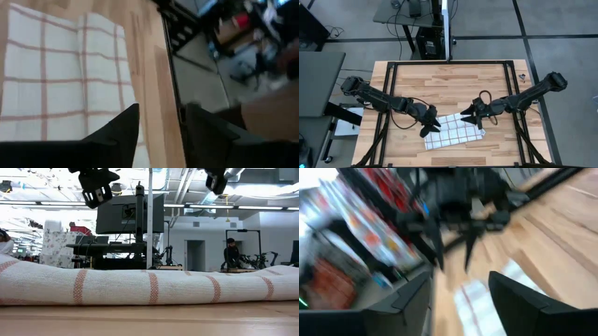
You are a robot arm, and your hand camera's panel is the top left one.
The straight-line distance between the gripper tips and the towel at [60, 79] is 21.4 centimetres.
